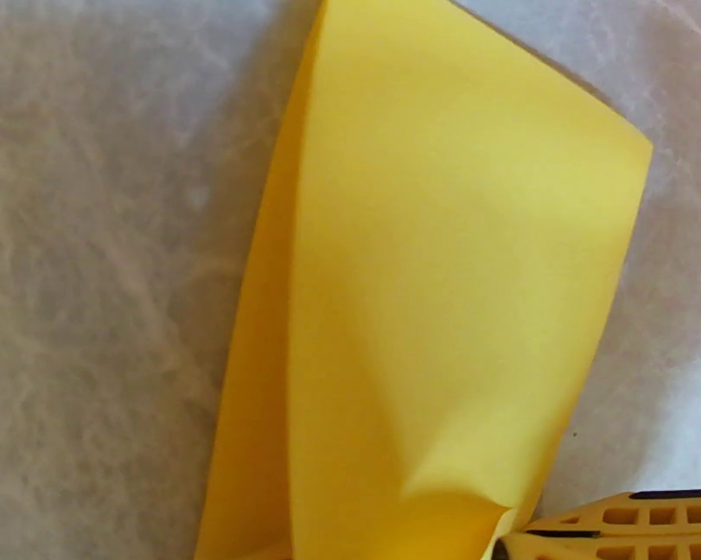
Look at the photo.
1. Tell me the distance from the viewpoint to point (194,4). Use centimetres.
7.4 centimetres
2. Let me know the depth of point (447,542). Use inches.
4.5 inches
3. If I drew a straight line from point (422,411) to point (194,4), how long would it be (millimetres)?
81 millimetres
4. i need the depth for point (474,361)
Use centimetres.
11.6 centimetres
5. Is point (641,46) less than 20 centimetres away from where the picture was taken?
yes
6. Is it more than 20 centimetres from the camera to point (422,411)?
no
